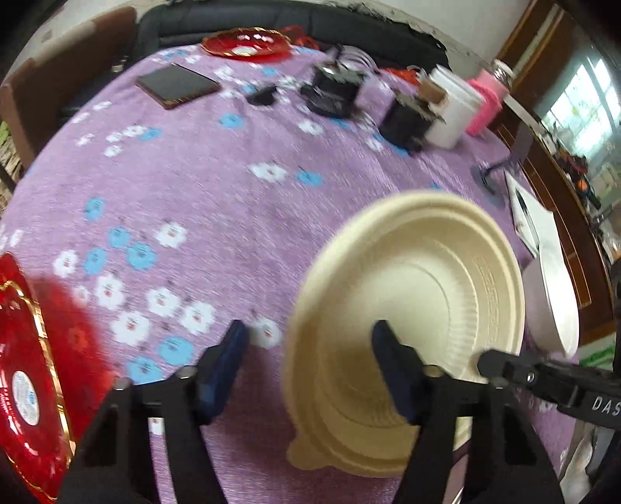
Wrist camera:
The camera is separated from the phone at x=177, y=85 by 212 millimeters.
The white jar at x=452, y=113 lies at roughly 226 millimeters from the camera.
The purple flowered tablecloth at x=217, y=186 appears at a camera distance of 164 millimeters.
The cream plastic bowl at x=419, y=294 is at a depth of 128 millimeters.
